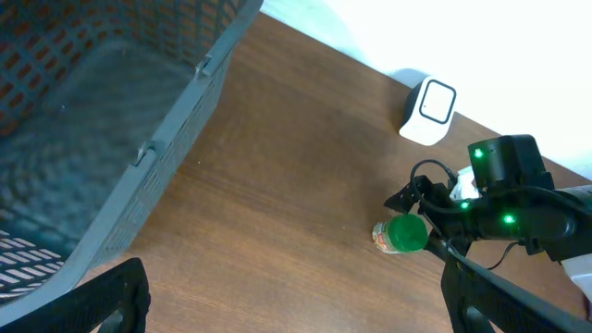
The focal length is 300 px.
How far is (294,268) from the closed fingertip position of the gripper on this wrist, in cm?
46.3

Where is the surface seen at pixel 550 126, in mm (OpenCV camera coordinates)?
(607, -99, 712)

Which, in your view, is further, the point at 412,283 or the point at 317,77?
the point at 317,77

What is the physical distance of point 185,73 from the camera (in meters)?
0.576

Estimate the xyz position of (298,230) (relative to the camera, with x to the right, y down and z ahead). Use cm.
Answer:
(0.1, 11.7, 55.8)

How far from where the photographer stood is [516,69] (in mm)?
616

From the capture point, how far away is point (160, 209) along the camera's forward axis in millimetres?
506

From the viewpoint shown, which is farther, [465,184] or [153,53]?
[153,53]

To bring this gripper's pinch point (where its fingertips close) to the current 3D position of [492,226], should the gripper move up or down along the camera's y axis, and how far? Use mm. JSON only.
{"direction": "down", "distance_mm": 39}

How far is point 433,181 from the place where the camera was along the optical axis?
67.4 centimetres

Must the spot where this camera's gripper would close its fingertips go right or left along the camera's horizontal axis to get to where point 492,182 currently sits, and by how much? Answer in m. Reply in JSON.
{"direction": "right", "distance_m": 0.242}

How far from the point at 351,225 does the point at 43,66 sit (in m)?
0.582

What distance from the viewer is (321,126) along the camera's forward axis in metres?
0.641

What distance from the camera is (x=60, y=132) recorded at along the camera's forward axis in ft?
1.589

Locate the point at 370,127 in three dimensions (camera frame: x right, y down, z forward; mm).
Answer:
(163, -90, 674)

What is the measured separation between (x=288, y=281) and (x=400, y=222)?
0.218 m

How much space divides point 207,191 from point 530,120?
75.9 centimetres

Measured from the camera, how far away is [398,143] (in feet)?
2.233

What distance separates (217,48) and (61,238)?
38.0 cm

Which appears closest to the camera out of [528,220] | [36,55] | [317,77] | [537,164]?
[528,220]

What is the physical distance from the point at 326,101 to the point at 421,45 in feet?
0.763

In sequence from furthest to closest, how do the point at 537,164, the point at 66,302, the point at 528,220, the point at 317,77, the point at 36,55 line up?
1. the point at 317,77
2. the point at 36,55
3. the point at 537,164
4. the point at 528,220
5. the point at 66,302

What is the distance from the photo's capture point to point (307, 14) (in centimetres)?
66.5

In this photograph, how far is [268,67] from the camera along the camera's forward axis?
65.1cm

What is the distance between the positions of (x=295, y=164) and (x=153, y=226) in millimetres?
277

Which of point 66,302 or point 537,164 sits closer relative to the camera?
point 66,302

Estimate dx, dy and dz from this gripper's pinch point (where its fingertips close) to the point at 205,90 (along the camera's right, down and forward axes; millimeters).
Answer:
(-92, -112, 208)
